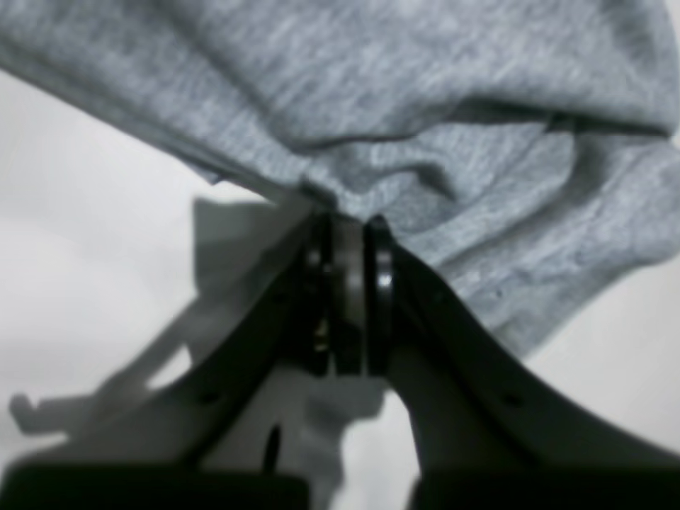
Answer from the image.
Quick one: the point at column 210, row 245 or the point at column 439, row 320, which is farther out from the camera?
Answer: the point at column 210, row 245
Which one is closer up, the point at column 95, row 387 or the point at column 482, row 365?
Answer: the point at column 482, row 365
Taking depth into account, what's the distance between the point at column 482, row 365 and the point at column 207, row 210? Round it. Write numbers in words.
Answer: ten centimetres
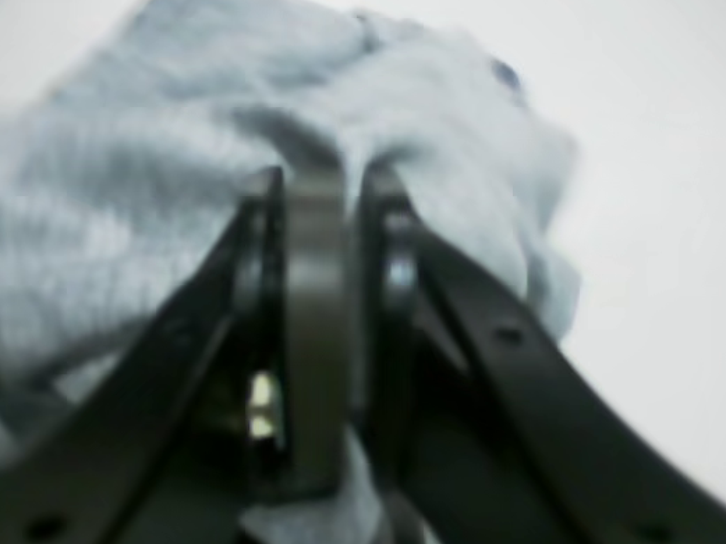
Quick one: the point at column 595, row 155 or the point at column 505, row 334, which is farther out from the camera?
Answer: the point at column 595, row 155
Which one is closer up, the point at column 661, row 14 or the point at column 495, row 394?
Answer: the point at column 495, row 394
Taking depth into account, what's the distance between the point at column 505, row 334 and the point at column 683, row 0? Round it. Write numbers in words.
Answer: forty-four centimetres
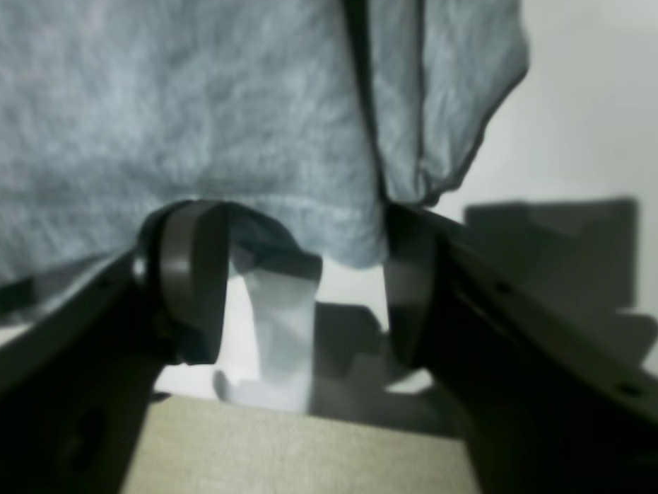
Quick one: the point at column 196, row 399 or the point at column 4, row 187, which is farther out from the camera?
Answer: the point at column 196, row 399
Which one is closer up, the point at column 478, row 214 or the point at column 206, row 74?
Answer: the point at column 206, row 74
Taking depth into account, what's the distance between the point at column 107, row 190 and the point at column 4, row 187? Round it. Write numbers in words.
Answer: four centimetres
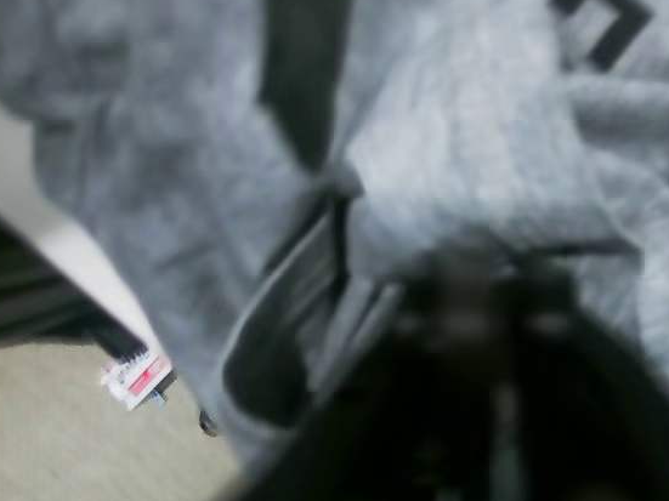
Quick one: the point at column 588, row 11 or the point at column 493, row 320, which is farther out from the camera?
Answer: the point at column 588, row 11
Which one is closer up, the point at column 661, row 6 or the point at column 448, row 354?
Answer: the point at column 448, row 354
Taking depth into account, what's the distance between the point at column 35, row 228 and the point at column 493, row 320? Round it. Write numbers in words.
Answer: fifteen centimetres
